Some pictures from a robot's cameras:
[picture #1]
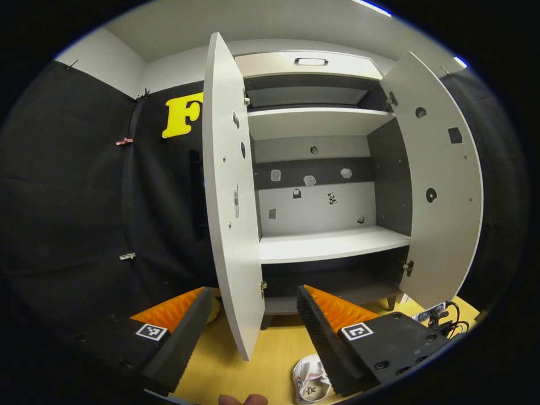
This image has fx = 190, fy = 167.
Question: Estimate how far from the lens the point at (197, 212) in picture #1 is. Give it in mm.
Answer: ~860 mm.

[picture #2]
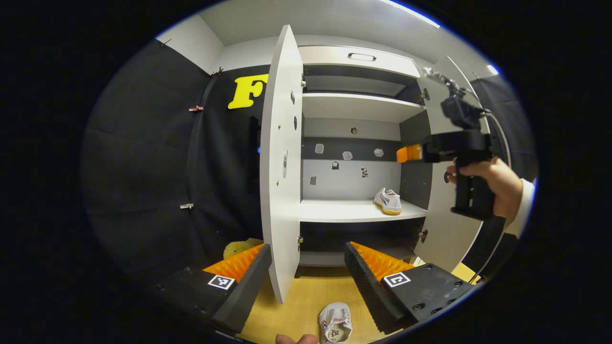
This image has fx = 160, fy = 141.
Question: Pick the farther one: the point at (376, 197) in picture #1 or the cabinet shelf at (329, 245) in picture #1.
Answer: The point at (376, 197) in picture #1.

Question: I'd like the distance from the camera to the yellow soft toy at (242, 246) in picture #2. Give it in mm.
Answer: ~625 mm.

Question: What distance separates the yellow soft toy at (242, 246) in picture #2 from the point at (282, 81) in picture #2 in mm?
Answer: ~763 mm.

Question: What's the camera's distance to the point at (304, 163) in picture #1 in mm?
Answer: ~717 mm.

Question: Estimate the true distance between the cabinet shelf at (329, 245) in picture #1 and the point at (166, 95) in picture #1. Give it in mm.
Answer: ~1302 mm.

